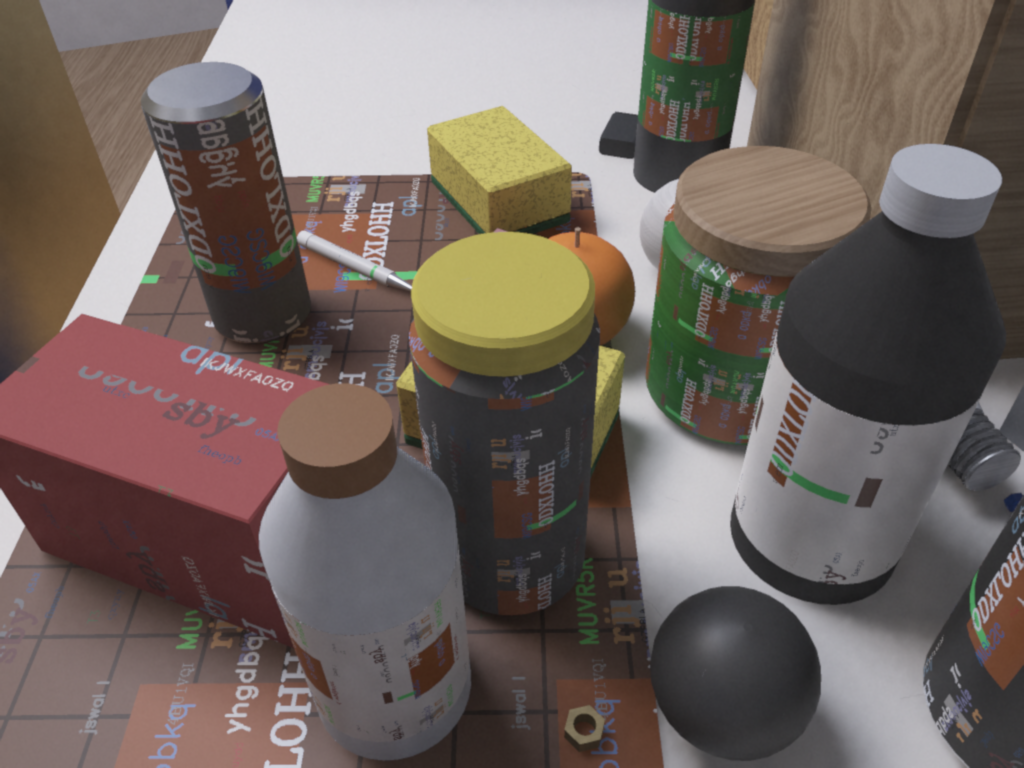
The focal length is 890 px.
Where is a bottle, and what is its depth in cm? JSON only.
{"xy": [871, 384], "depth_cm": 27.6}
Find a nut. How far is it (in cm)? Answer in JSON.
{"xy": [587, 717], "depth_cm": 32.0}
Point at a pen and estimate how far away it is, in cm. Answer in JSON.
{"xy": [352, 261], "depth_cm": 51.0}
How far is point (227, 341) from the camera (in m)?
0.475
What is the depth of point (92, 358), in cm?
34.6
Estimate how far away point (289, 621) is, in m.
0.266
